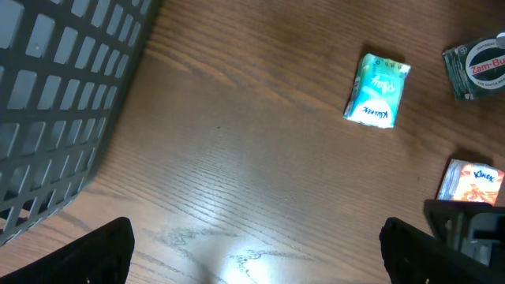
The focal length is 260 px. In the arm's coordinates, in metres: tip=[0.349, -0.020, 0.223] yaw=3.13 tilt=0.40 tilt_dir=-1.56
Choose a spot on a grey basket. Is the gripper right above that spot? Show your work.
Grey basket: at (72, 42)
Going straight down, the gripper lands at: (255, 158)
Offset right in the picture ≈ -0.132 m
Offset up in the picture ≈ 0.099 m
Picture right, in the arm's axes = (cos(yaw), sin(yaw)) = (cos(3.13), sin(3.13)) = (-1.000, 0.012)
Picture up, in the arm's axes = (-sin(yaw), cos(yaw)) = (-0.012, -1.000)
Move = offset right × picture right + offset up × picture up = -0.132 × (-1.000, 0.012) + 0.099 × (-0.012, -1.000) = (0.131, -0.101) m
Goal = tip + move = (0.349, -0.020) + (0.131, -0.101) = (0.480, -0.121) m
Length of the move = √(0.131² + (-0.101)²) = 0.165 m
Lined up (within 0.02 m)? 0.165 ≥ 0.02, so no
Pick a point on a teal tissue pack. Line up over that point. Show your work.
Teal tissue pack: at (379, 82)
Going straight down, the gripper lands at: (255, 158)
Offset right in the picture ≈ 0.136 m
Offset up in the picture ≈ 0.091 m
Picture right, in the arm's axes = (cos(yaw), sin(yaw)) = (cos(3.13), sin(3.13)) = (-1.000, 0.012)
Picture up, in the arm's axes = (-sin(yaw), cos(yaw)) = (-0.012, -1.000)
Move = offset right × picture right + offset up × picture up = 0.136 × (-1.000, 0.012) + 0.091 × (-0.012, -1.000) = (-0.137, -0.089) m
Goal = tip + move = (0.349, -0.020) + (-0.137, -0.089) = (0.212, -0.109) m
Length of the move = √((-0.137)² + (-0.089)²) = 0.163 m
Already lined up (within 0.02 m)? 0.163 ≥ 0.02, so no
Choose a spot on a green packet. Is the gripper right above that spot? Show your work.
Green packet: at (474, 60)
Going straight down, the gripper lands at: (255, 158)
Offset right in the picture ≈ 0.246 m
Offset up in the picture ≈ 0.118 m
Picture right, in the arm's axes = (cos(yaw), sin(yaw)) = (cos(3.13), sin(3.13)) = (-1.000, 0.012)
Picture up, in the arm's axes = (-sin(yaw), cos(yaw)) = (-0.012, -1.000)
Move = offset right × picture right + offset up × picture up = 0.246 × (-1.000, 0.012) + 0.118 × (-0.012, -1.000) = (-0.247, -0.115) m
Goal = tip + move = (0.349, -0.020) + (-0.247, -0.115) = (0.102, -0.135) m
Length of the move = √((-0.247)² + (-0.115)²) = 0.272 m
Lined up (within 0.02 m)? 0.272 ≥ 0.02, so no
